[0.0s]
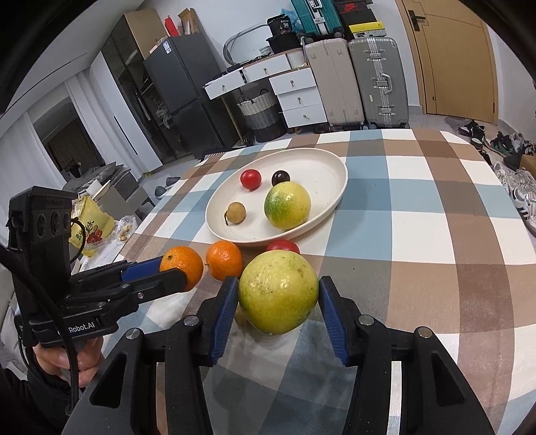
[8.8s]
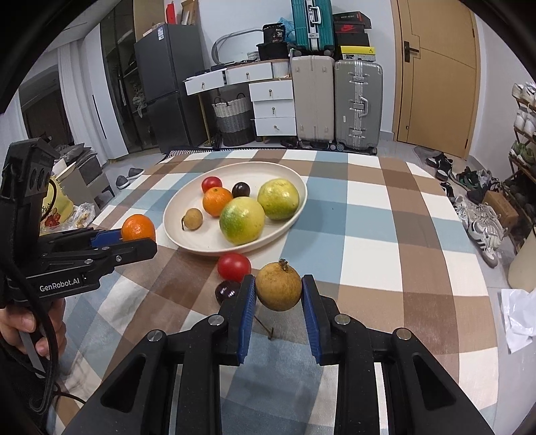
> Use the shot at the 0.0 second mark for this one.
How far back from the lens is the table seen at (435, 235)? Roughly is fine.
16 cm.
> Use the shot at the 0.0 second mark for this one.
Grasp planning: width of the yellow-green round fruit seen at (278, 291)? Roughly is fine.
5 cm.
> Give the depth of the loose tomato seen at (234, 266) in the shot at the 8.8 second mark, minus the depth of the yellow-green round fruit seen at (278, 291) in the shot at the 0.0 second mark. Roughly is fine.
8 cm.
